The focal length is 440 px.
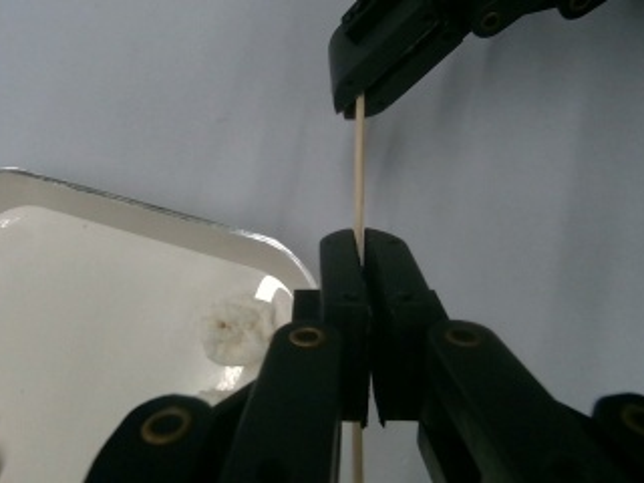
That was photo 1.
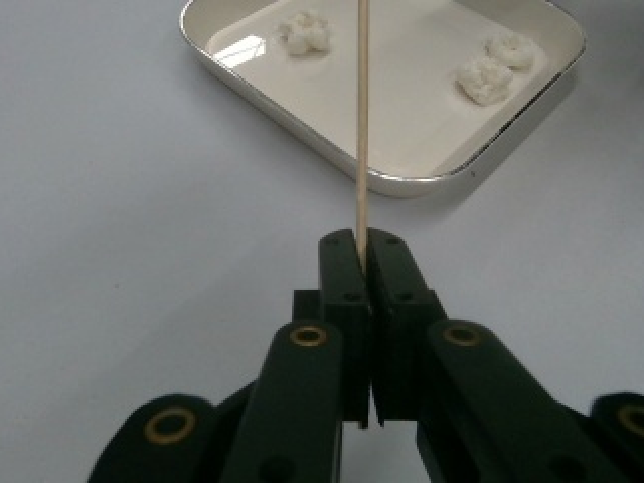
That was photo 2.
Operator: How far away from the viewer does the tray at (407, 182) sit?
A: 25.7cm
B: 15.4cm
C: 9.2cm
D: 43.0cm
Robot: B
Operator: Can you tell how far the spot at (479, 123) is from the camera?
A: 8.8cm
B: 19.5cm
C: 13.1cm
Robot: B
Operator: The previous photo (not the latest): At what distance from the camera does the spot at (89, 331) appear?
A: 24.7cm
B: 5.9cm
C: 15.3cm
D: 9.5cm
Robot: C
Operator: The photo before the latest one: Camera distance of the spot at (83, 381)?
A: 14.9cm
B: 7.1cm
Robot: A
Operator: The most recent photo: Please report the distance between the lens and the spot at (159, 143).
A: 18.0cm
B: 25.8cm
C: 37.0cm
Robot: A
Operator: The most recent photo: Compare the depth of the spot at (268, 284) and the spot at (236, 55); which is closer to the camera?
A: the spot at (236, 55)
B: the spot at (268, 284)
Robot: B
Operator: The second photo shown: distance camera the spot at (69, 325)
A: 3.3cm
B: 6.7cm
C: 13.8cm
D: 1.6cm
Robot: C
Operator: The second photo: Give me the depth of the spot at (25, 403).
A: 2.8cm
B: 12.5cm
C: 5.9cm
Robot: B
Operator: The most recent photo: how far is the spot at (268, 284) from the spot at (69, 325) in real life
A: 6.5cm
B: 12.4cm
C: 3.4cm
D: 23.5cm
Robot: A
